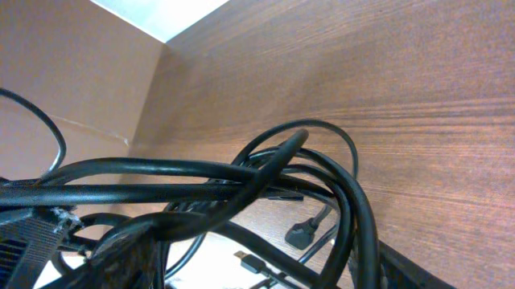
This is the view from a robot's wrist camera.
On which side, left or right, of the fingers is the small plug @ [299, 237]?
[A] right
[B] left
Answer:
A
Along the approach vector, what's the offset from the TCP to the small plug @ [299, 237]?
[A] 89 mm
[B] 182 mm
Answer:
B
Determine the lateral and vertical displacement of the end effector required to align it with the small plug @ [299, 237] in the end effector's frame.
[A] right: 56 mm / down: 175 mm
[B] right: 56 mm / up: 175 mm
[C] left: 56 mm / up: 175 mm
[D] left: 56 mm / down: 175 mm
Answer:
A
